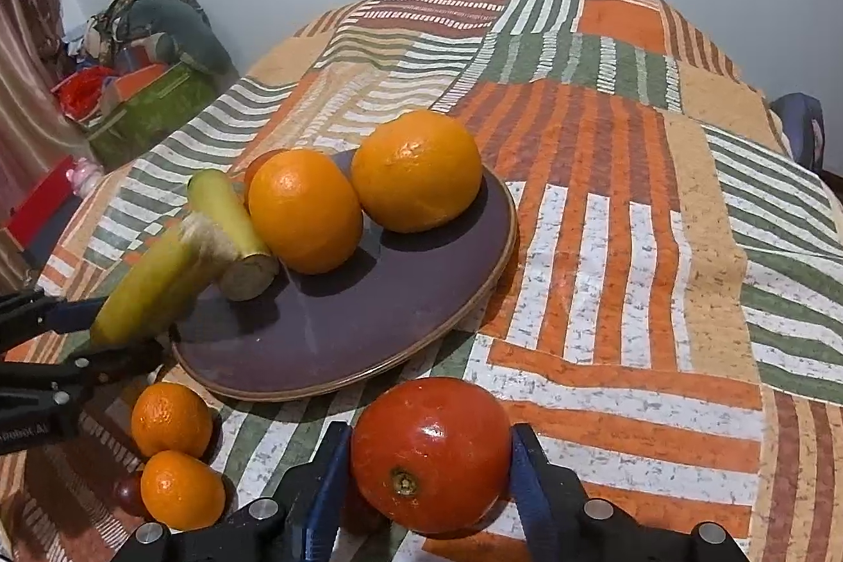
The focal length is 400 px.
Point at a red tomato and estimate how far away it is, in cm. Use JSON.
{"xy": [429, 450], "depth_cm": 9.5}
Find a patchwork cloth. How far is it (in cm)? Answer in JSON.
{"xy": [679, 325], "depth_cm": 14.7}
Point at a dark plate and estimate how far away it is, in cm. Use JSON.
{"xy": [315, 333], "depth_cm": 17.4}
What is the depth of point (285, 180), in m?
0.157
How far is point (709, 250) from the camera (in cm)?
15.2
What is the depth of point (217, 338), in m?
0.179
